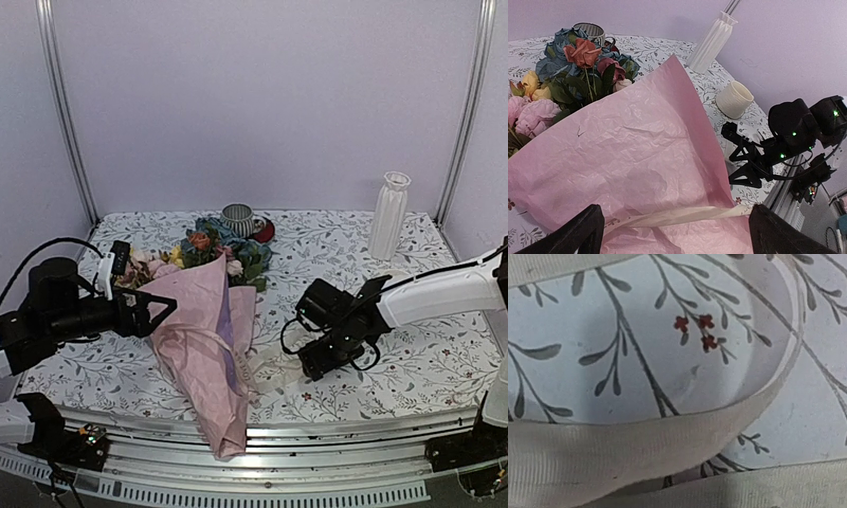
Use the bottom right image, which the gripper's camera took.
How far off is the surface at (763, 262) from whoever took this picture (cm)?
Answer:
8.3 cm
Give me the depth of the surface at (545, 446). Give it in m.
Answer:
0.087 m
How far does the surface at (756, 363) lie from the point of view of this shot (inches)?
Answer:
3.5 in
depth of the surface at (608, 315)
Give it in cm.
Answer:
8.3 cm
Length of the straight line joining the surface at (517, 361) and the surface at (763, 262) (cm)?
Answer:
7.1 cm
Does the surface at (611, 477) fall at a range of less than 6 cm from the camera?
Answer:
No
